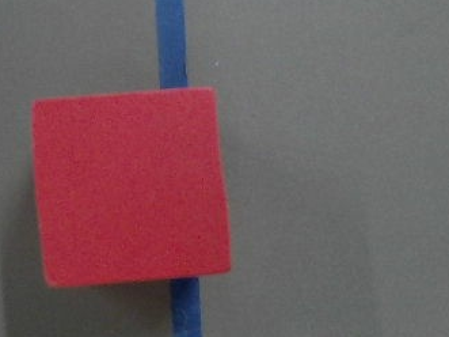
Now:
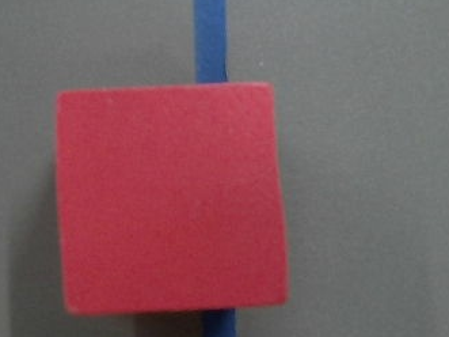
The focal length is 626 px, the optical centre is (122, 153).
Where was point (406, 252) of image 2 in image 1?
[348, 225]
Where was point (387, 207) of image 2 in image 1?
[330, 187]
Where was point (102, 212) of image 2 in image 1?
[74, 201]
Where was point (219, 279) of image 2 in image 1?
[173, 254]
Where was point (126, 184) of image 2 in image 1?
[94, 176]
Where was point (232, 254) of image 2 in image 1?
[184, 233]
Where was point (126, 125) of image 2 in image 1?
[92, 127]
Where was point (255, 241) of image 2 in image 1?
[203, 221]
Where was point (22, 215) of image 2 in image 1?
[10, 205]
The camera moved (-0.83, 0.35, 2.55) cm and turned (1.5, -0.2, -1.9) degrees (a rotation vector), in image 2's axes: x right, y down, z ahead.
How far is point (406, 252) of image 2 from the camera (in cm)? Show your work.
In image 1: (348, 225)
Lens distortion: small
Corrected for the turn = (348, 225) rotated by (-1.5, 0.2, 1.9) degrees = (348, 249)
Shift in x = 348 − 406 = -58 px
Pixels from centre = 348 − 122 = 226 px
Depth = (focal length × move right − pixels from centre × move ahead) ÷ shift = (626 × (-0.83) − 226 × 2.55) ÷ (-58) = (-519.58 − 576.3) ÷ (-58) = -1095.88 ÷ (-58) = 18.9 cm
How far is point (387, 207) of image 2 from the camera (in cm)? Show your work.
In image 1: (330, 187)
Lens distortion: small
Corrected for the turn = (330, 187) rotated by (-1.5, 0.2, 1.9) degrees = (331, 210)
Shift in x = 331 − 387 = -56 px
Pixels from centre = 331 − 122 = 209 px
Depth = (focal length × move right − pixels from centre × move ahead) ÷ shift = (626 × (-0.83) − 209 × 2.55) ÷ (-56) = (-519.58 − 532.95) ÷ (-56) = -1052.53 ÷ (-56) = 18.8 cm
